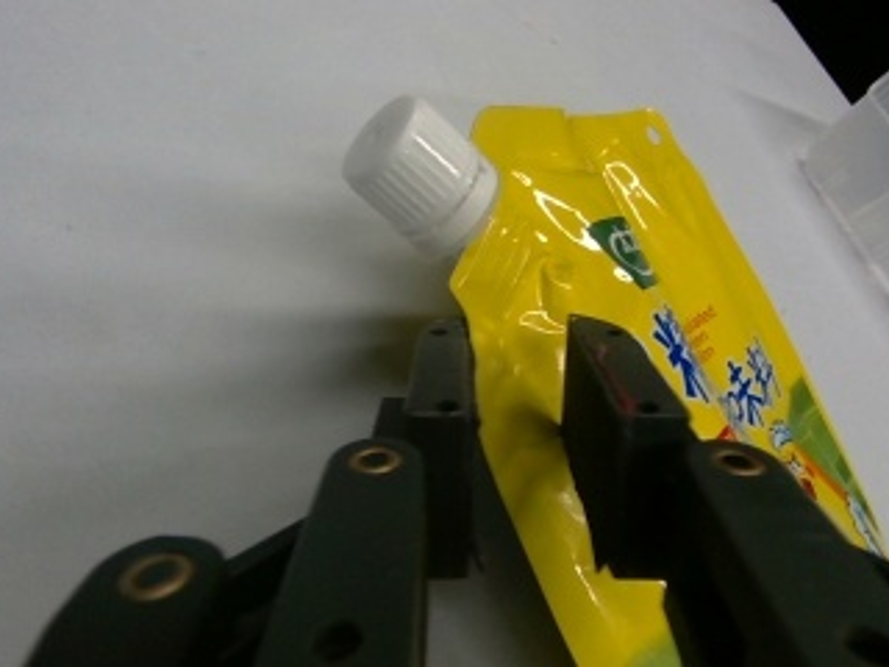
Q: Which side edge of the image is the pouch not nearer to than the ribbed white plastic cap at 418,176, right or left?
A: left
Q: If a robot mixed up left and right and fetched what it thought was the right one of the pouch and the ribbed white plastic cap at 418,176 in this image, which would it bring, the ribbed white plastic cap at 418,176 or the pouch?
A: the ribbed white plastic cap
